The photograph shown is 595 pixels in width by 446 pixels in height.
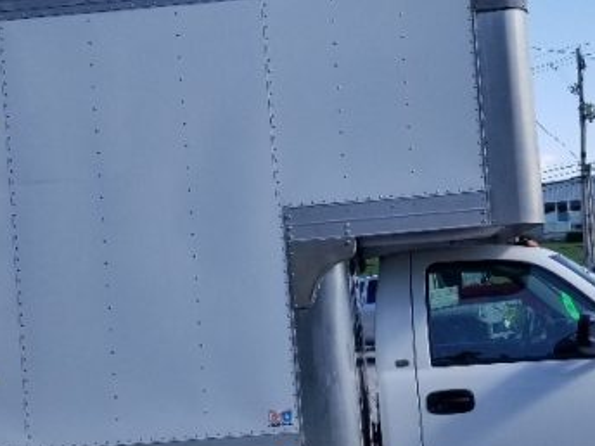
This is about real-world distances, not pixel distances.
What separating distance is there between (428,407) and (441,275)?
27.2 inches

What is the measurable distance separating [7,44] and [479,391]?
9.36 feet

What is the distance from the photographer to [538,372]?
5.61 metres

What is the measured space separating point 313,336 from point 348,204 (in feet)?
2.13

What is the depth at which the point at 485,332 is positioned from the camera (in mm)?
5729

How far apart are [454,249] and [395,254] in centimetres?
30

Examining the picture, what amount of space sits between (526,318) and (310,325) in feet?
3.69

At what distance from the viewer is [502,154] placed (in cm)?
549

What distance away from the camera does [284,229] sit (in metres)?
5.47

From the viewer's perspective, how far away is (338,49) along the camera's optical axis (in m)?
5.54

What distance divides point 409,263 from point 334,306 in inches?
21.2

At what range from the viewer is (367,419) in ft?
18.7

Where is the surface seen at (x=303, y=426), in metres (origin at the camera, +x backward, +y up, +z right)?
(-5.45, -0.97, 0.03)

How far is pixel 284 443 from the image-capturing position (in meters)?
5.42

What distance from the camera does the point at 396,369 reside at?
565 centimetres

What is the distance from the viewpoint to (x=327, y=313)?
5513mm

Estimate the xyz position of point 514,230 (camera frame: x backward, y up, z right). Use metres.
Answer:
(-5.71, -0.04, 1.08)

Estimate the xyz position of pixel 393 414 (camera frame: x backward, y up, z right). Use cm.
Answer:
(-559, -94, 47)
